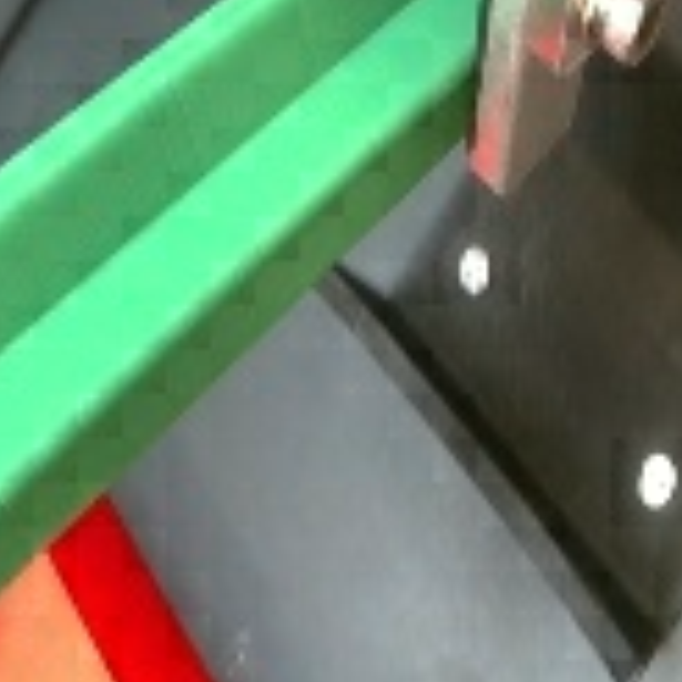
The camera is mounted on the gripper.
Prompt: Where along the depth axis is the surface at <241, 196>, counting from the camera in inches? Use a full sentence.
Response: By my estimate, the surface at <241, 196> is 4.8 in from the camera.

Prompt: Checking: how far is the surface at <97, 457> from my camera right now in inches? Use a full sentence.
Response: Measured from the camera, the surface at <97, 457> is 4.4 in away.

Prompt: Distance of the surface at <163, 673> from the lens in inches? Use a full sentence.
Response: The z-distance from the camera to the surface at <163, 673> is 11.9 in.

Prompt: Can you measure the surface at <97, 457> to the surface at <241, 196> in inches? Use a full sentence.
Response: A string stretched from the surface at <97, 457> to the surface at <241, 196> would measure 1.3 in.

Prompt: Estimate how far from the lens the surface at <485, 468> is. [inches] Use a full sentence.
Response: The camera is separated from the surface at <485, 468> by 9.2 in.

